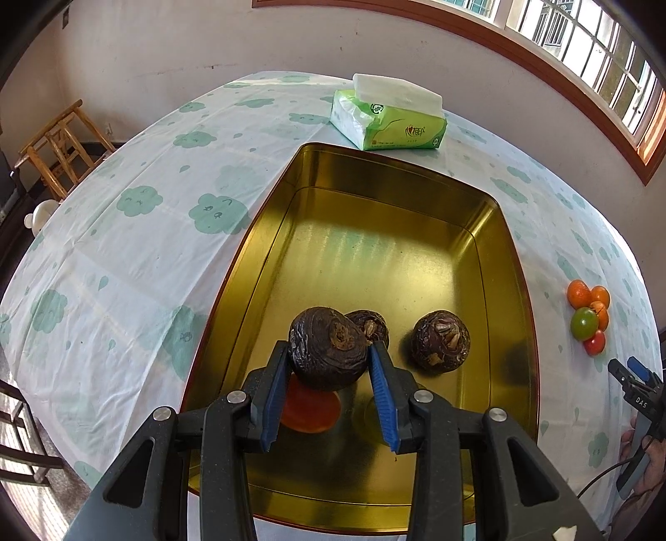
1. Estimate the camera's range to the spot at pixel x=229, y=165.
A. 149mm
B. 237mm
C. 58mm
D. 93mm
B. 237mm
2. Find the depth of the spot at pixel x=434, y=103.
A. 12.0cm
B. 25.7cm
B. 25.7cm
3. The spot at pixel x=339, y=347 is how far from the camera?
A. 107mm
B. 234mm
A. 107mm
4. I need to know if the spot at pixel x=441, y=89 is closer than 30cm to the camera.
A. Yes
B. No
B. No
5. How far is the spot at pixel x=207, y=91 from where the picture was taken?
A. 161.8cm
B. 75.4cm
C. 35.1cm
B. 75.4cm
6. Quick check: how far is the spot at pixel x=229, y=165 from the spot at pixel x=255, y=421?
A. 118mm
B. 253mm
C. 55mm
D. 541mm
B. 253mm
